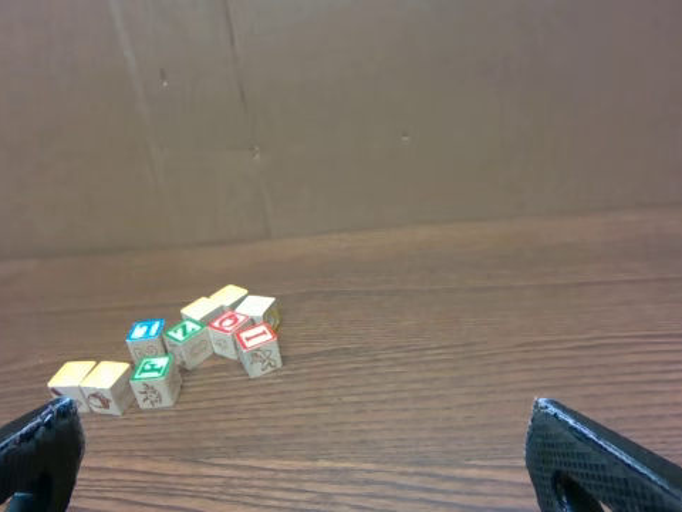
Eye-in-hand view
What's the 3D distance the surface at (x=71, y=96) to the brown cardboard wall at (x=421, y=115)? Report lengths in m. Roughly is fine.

around 0.45 m

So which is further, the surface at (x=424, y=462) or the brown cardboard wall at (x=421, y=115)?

the brown cardboard wall at (x=421, y=115)

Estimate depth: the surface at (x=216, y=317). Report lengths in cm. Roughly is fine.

around 43 cm

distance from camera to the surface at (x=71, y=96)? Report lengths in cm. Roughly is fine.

around 58 cm

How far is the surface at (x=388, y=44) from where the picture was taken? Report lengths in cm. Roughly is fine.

around 53 cm

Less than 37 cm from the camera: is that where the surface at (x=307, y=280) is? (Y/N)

N

